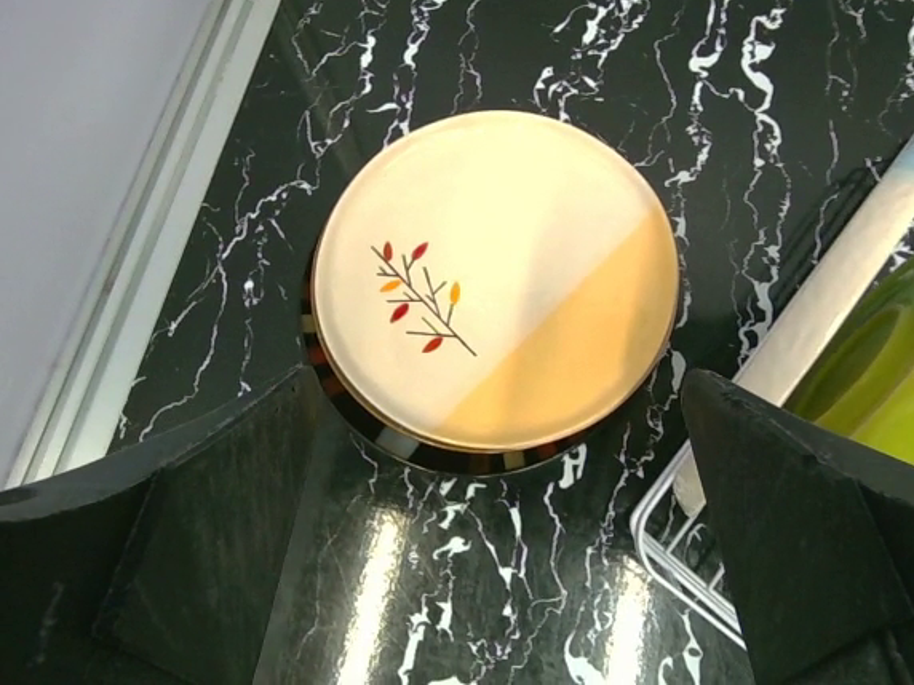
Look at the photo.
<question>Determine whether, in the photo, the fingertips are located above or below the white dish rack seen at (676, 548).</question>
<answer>above</answer>
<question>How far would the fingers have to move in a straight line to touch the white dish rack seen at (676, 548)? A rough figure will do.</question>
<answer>11 inches</answer>
